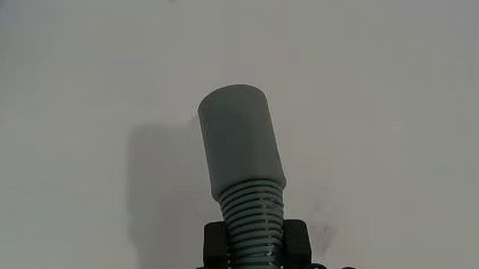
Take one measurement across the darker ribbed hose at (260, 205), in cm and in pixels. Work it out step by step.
True span: about 2.2 cm
Endpoints: (221, 211), (283, 203)
Span in pixels = sqrt((283 - 221)^2 + (211 - 203)^2) = 63 px
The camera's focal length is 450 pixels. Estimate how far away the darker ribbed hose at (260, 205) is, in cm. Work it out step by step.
Depth = focal length * true span / span in pixels = 450 * 2.2 / 63 = 15.7 cm
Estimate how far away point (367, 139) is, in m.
0.185
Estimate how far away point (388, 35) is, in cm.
20.4
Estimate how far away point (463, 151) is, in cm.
18.4
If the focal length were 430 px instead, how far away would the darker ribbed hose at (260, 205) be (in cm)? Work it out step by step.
Depth = focal length * true span / span in pixels = 430 * 2.2 / 63 = 15.0 cm
